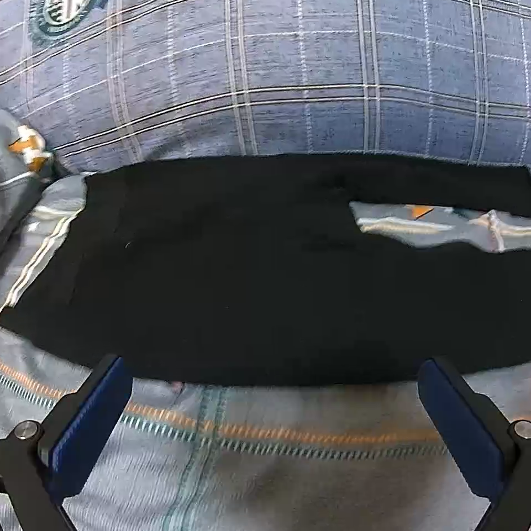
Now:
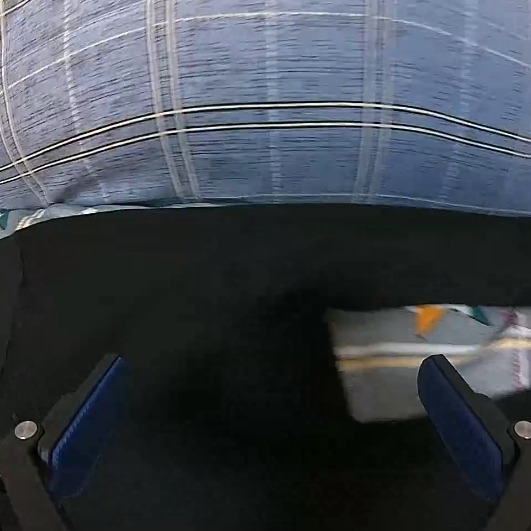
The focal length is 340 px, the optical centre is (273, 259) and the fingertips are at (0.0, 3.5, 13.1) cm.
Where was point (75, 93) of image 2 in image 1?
[175, 78]
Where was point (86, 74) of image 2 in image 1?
[184, 66]
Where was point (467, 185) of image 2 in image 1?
[445, 139]
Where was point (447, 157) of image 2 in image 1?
[426, 118]
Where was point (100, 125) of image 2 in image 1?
[193, 99]
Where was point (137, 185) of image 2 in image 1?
[213, 145]
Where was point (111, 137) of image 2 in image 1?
[199, 108]
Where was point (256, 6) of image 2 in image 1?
[293, 28]
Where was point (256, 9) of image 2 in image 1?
[292, 30]
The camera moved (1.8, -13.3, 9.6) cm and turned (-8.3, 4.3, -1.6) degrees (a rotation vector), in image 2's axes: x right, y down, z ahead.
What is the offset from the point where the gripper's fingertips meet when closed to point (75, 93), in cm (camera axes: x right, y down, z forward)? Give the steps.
Same point in image 1: (175, 78)
Lens distortion: too large to triangulate
Estimated depth ~ 19.9 cm
Right of the camera ~ -14.7 cm
Down from the camera ~ -12.4 cm
Offset = (right, down, depth) - fingertips = (-14.7, -12.4, 19.9) - (0.0, 3.5, 13.1) = (-14.7, -15.9, 6.8) cm
Would the fingertips close on that exact spot? no
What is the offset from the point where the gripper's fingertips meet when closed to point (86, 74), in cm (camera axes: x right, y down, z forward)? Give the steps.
Same point in image 1: (184, 66)
Lens distortion: too large to triangulate
Estimated depth ~ 19.1 cm
Right of the camera ~ -13.5 cm
Down from the camera ~ -13.3 cm
Offset = (right, down, depth) - fingertips = (-13.5, -13.3, 19.1) - (0.0, 3.5, 13.1) = (-13.5, -16.8, 6.0) cm
Would the fingertips close on that exact spot? no
